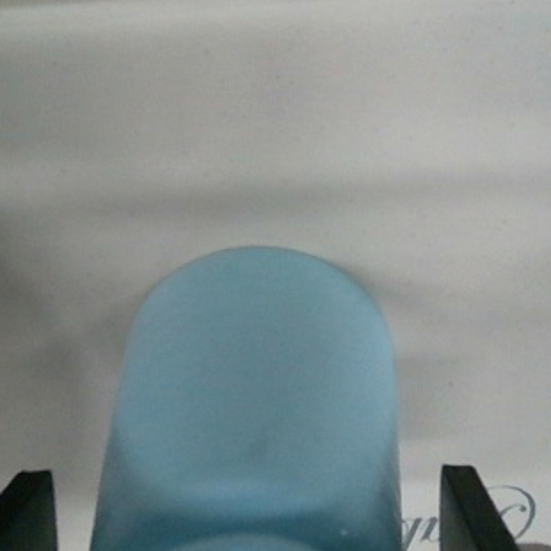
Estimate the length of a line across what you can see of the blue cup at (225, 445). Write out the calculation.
True size: about 5.7 cm
Edges: (107, 445), (397, 445)
Size in pixels = 397 - 107 = 290 px
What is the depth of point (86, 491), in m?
0.20
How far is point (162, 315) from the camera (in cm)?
16.6
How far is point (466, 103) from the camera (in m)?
0.17
